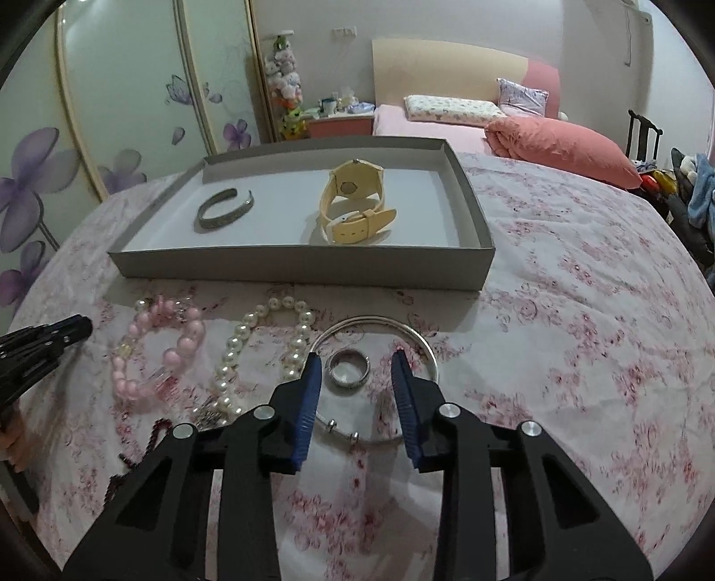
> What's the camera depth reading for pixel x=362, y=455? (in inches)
4.3 in, roughly.
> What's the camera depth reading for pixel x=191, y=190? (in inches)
12.0 in, roughly.
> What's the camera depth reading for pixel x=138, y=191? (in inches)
15.3 in, roughly.
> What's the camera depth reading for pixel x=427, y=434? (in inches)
2.8 in, roughly.
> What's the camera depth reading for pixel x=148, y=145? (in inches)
33.2 in, roughly.
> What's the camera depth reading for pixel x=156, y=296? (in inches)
7.4 in, roughly.
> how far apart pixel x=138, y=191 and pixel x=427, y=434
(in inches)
About 23.6 in.
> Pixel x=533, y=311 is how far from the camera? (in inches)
6.0 in.
